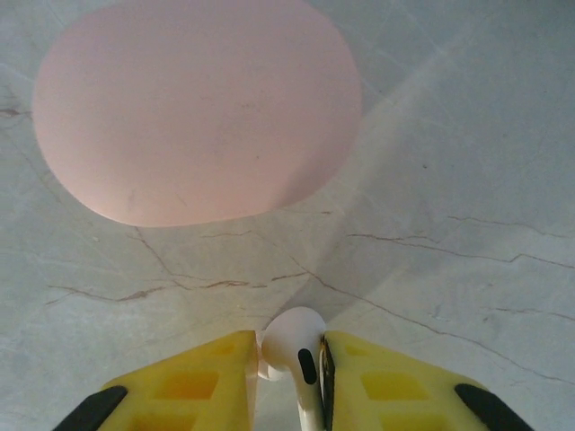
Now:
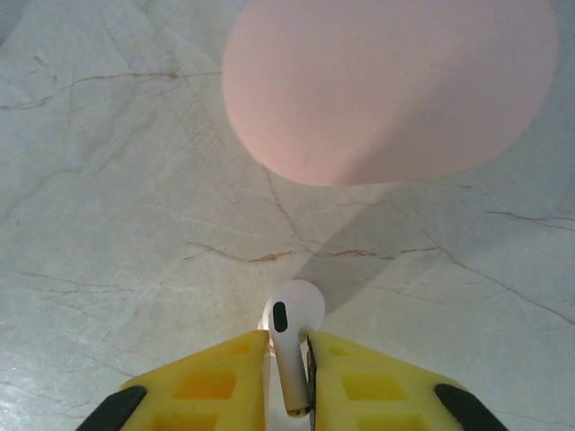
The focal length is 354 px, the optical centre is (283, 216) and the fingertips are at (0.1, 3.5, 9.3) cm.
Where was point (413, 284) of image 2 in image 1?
[287, 309]
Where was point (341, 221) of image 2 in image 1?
[209, 253]
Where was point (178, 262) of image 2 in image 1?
[39, 307]
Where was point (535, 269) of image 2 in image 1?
[399, 286]
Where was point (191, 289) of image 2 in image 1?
[58, 335]
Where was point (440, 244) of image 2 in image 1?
[309, 269]
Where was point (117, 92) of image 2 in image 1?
out of view
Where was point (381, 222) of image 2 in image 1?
[249, 251]
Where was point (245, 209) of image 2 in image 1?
[108, 247]
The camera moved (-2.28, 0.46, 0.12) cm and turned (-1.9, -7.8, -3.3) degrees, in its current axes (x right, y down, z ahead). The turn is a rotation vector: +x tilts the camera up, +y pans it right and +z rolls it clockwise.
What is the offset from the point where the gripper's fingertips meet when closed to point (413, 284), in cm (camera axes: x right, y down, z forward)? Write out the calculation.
Match in image 1: (287, 309)
Lens distortion: small
Corrected for the turn = (287, 309) rotated by (1.9, 7.8, 3.3) degrees = (330, 299)
Shift in x = 330 - 413 = -83 px
Pixels from centre = 330 - 283 = 47 px
Depth = (focal length * move right - pixels from centre * move ahead) / shift = (354 * (-2.28) - 47 * 0.12) / (-83) = (-807.12 - 5.64) / (-83) = -812.76 / (-83) = 9.8 cm
Right of the camera = (x - centre x) * depth / focal length = (413 - 283) * 9.8 / 354 = 3.6 cm
Down from the camera = (y - centre y) * depth / focal length = (284 - 216) * 9.8 / 354 = 1.9 cm
From the fingertips = (right, down, depth) - fingertips = (3.6, 1.9, 9.8) - (0.1, 3.5, 9.3) = (3.5, -1.6, 0.5) cm
Between the fingers? maybe
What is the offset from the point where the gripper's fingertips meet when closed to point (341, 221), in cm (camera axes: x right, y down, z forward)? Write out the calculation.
Match in image 1: (209, 253)
Lens distortion: small
Corrected for the turn = (209, 253) rotated by (1.9, 7.8, 3.3) degrees = (257, 238)
Shift in x = 257 - 341 = -84 px
Pixels from centre = 257 - 283 = -26 px
Depth = (focal length * move right - pixels from centre * move ahead) / shift = (354 * (-2.28) - (-26) * 0.12) / (-84) = (-807.12 - (-3.12)) / (-84) = -804 / (-84) = 9.6 cm
Right of the camera = (x - centre x) * depth / focal length = (341 - 283) * 9.6 / 354 = 1.6 cm
Down from the camera = (y - centre y) * depth / focal length = (221 - 216) * 9.6 / 354 = 0.1 cm
From the fingertips = (right, down, depth) - fingertips = (1.6, 0.1, 9.6) - (0.1, 3.5, 9.3) = (1.5, -3.4, 0.3) cm
Between the fingers? no
